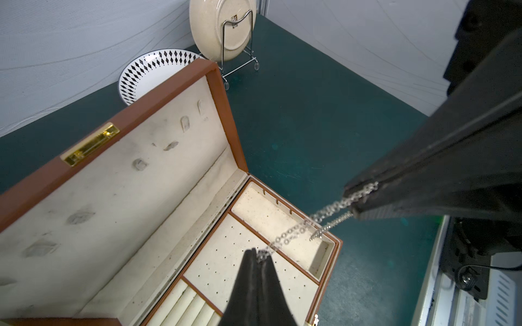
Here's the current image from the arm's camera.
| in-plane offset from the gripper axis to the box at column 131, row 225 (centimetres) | 12.1 left and 4.6 down |
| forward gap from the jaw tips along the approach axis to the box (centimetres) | 6.6 |
